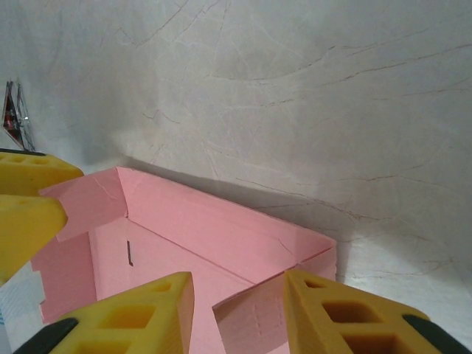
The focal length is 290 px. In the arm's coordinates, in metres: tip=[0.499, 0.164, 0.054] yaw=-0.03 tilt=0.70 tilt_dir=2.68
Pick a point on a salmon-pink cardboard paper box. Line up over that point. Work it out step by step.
Salmon-pink cardboard paper box: pixel (138, 228)
Where the gripper would land: (237, 287)
Offset right in the picture: about -0.114 m
Offset up in the picture: about -0.017 m, after correcting for the viewing angle (in raw pixels, the point is above the landing spot)
Picture right, in the arm's axes = (cos(yaw), sin(yaw)) = (cos(-0.03), sin(-0.03)) = (1.000, -0.030)
Picture up, in the arm's axes = (-sin(yaw), cos(yaw)) = (0.030, 1.000)
Move = offset right * picture right + offset up * picture up = -0.114 * (1.000, -0.030) + (-0.017) * (0.030, 1.000) = (-0.115, -0.014) m
Target = tip + move = (0.499, 0.164) + (-0.115, -0.014) = (0.384, 0.150) m
Distance to move = sqrt((-0.115)^2 + (-0.014)^2) = 0.116 m
Lined up before the move (within 0.02 m)? 0.116 >= 0.02, so no
